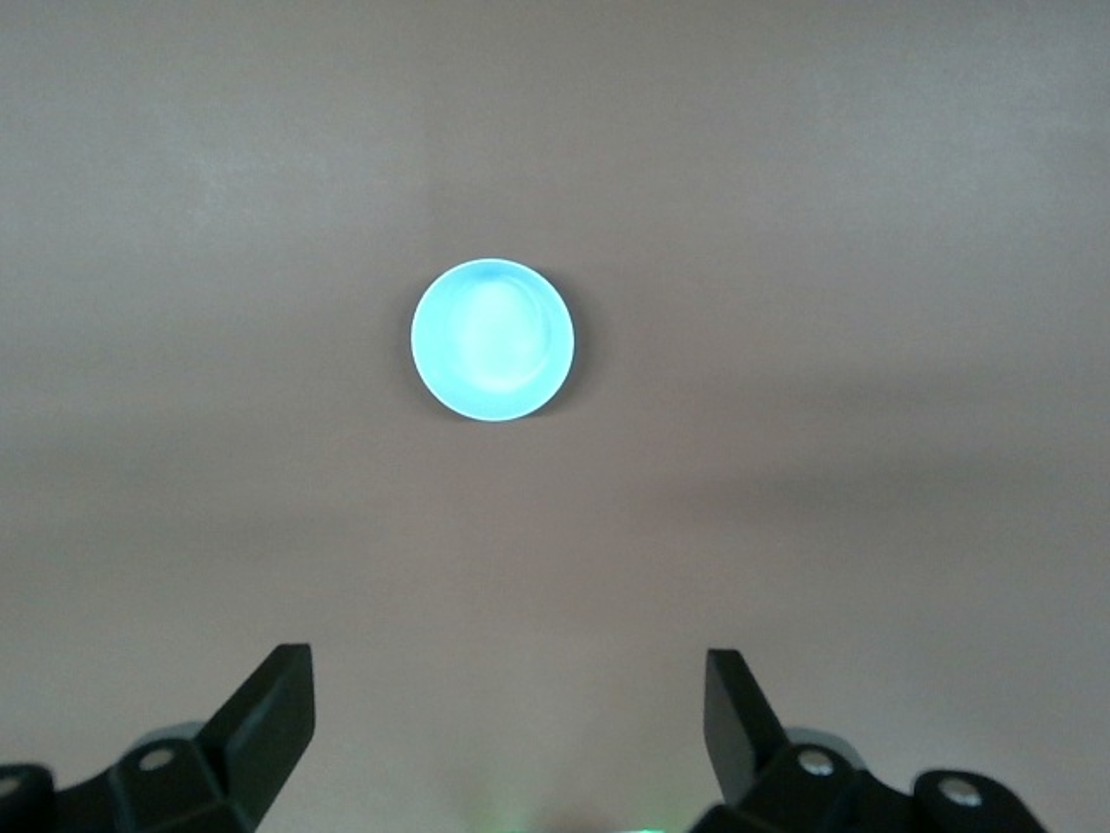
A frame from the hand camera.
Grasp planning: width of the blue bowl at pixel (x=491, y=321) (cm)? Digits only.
12.2

